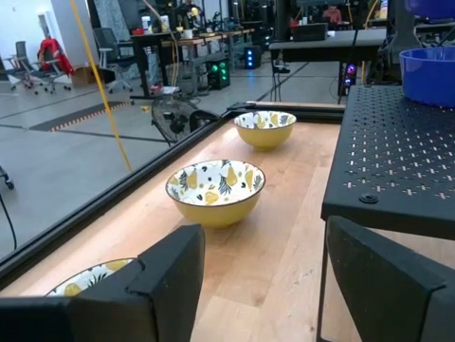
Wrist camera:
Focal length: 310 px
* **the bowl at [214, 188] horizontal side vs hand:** Left.
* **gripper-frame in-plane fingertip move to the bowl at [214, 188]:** Left by 4.0 cm, down by 11.2 cm.
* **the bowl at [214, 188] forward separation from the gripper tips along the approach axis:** 30.5 cm.
